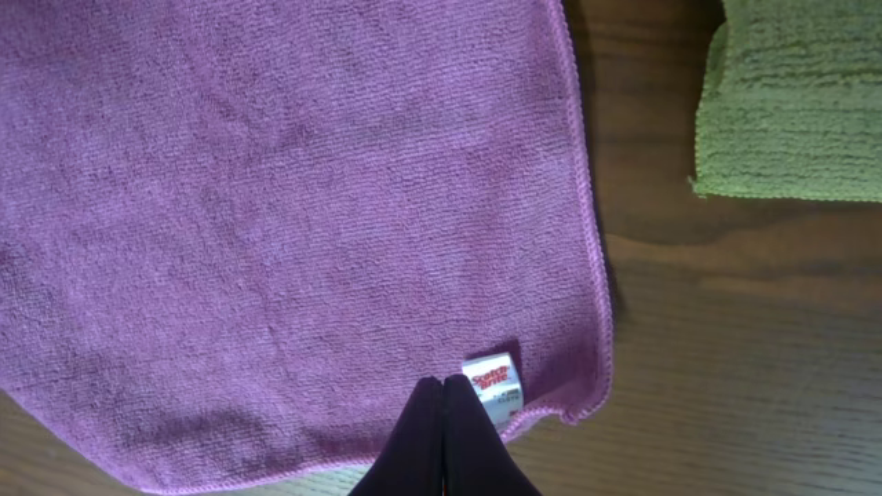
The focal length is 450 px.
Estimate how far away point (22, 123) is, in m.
0.189
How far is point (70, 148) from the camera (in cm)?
18.9
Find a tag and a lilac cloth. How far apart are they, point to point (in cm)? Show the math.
Tag: at (491, 372), depth ≈ 18.7 cm
Lilac cloth: at (298, 229), depth ≈ 18.6 cm
Offset in the image plane ≈ 10.0 cm
Depth offset = 18.7 - 18.6 = 0.1 cm
Total distance = √(offset in the image plane² + depth offset²) = √(10.0² + 0.1²) = 10.0 cm
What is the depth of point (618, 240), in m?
0.171
